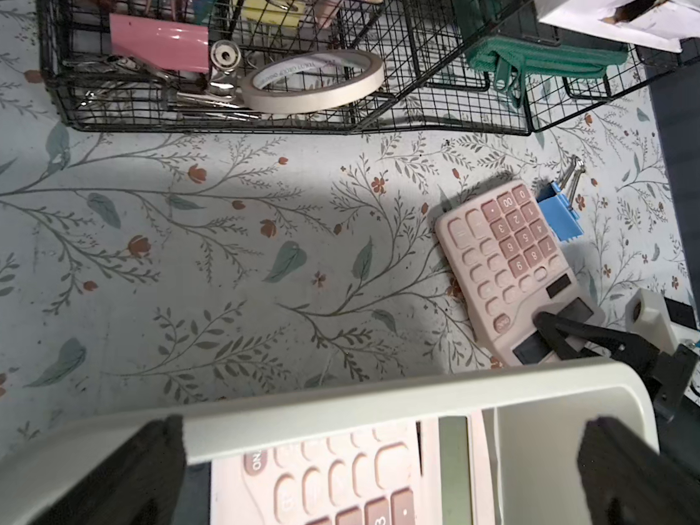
the storage box at (x=362, y=399) L-R distance from jaws: left by 5 mm
axial distance tip to the storage box at (x=362, y=399): 39 mm
